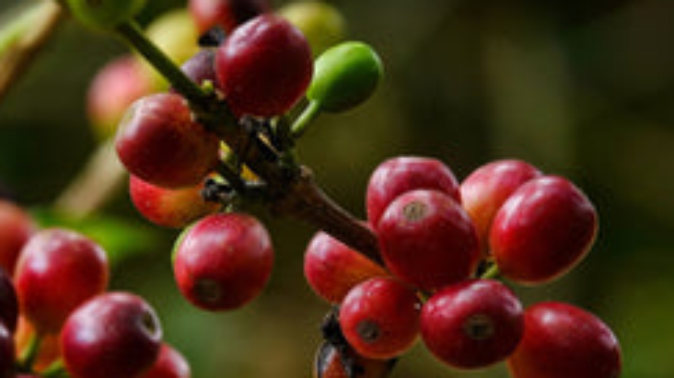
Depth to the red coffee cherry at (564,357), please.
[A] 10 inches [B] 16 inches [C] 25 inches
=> A
